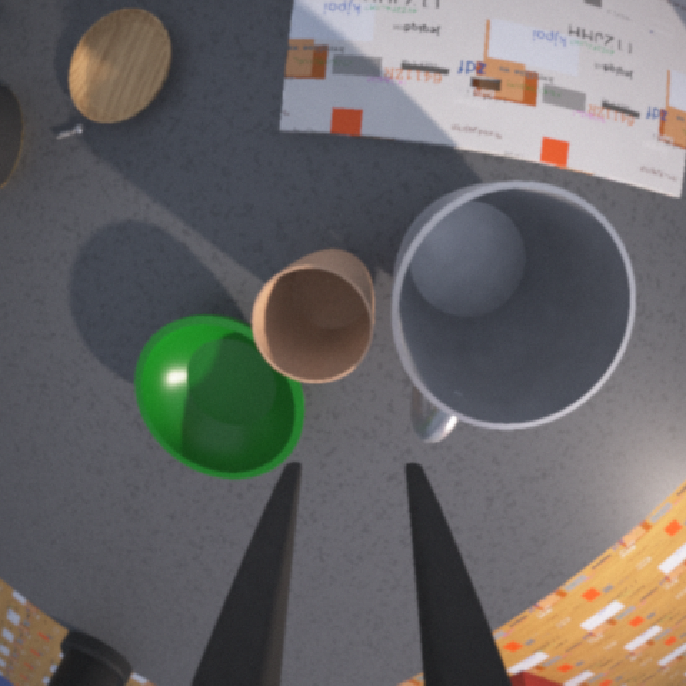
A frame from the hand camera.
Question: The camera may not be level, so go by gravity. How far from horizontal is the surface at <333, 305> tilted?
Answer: 0°

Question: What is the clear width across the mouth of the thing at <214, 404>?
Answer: 0.085m

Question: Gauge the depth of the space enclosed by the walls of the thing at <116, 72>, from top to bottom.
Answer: 0.008m

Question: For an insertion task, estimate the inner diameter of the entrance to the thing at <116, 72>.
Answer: 0.063m

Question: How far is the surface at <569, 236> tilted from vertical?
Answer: 3°

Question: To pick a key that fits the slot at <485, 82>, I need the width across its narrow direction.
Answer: 0.006m

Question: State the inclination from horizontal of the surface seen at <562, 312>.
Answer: 86°

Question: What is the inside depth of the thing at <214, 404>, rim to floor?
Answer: 0.025m

